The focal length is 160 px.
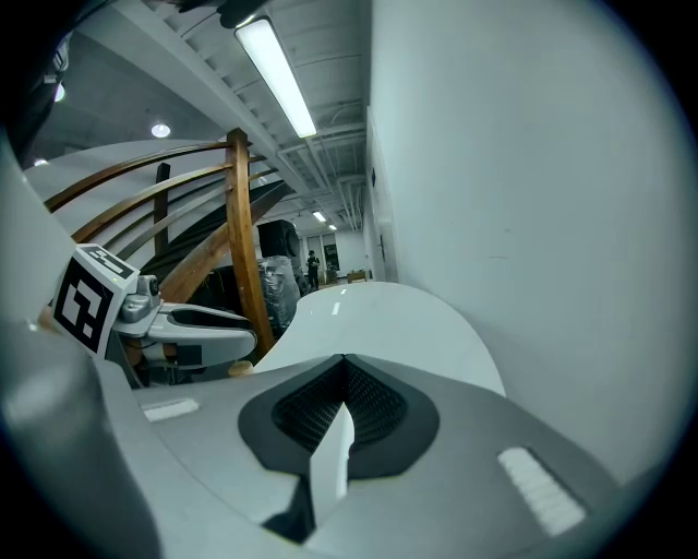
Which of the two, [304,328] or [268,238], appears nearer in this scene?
[304,328]

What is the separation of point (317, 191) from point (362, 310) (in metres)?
2.860

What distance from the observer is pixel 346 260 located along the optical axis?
12.461ft

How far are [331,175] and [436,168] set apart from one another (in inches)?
96.40

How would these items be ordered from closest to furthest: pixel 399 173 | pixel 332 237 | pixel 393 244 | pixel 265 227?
pixel 399 173 → pixel 393 244 → pixel 265 227 → pixel 332 237

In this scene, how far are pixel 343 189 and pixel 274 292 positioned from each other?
6.949 ft

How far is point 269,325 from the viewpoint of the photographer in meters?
1.386

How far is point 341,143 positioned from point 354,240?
7.480ft

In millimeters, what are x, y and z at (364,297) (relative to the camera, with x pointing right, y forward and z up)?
(69, 749, -89)

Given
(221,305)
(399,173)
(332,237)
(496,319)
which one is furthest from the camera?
(332,237)

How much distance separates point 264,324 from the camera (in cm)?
131.3

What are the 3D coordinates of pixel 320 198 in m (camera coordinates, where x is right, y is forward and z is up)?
(-0.571, 2.946, 1.537)

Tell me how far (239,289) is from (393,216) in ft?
4.326

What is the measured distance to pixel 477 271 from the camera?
0.320 meters

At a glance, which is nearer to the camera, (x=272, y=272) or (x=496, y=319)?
(x=496, y=319)

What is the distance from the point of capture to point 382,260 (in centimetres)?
203.9

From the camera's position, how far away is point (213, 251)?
0.989 metres

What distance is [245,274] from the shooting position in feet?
3.897

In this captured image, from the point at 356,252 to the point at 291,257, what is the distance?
65.79 inches

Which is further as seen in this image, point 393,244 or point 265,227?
point 265,227

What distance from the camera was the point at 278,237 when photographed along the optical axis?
2324 mm

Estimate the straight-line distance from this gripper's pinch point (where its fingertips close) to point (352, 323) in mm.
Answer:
404

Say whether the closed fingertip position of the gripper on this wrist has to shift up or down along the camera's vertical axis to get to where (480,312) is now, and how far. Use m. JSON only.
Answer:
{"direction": "down", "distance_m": 0.028}

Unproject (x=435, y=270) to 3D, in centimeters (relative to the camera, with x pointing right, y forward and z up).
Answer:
(30.8, 54.9, 2.8)

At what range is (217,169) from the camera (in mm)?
894

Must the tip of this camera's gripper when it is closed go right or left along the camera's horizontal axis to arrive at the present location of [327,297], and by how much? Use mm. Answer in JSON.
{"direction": "left", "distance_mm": 111}

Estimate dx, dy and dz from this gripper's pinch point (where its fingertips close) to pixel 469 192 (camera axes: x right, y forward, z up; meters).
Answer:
(0.272, 0.185, 0.242)
